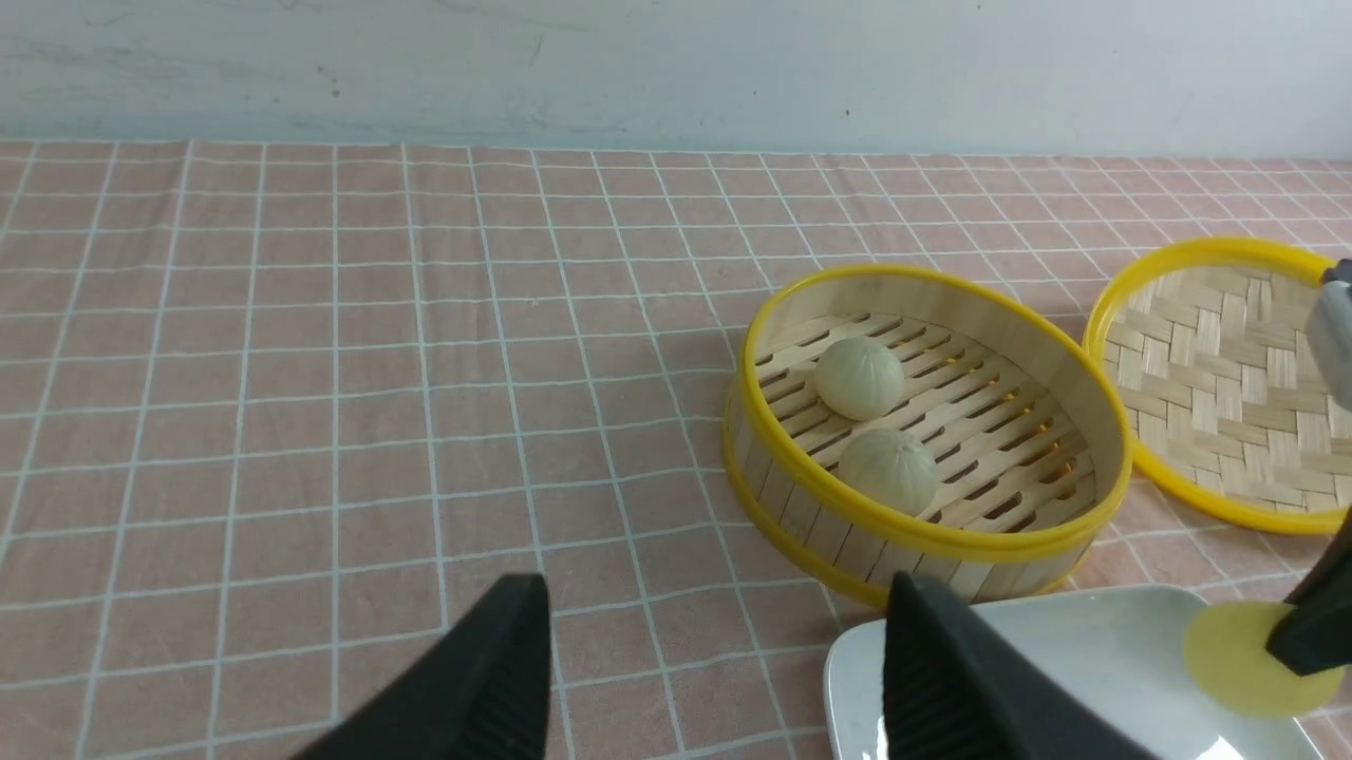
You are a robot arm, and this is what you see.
In the camera image, is the yellow bun up or down from the bamboo steamer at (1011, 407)?
Options: up | down
down

Is a gripper opening of 0.13 meters wide enough to fit around the bamboo steamer?
Options: No | Yes
No

For a robot that picked up the yellow bun, which way would it carry it to reach the bamboo steamer, left or right in the frame?
Options: right | left
left

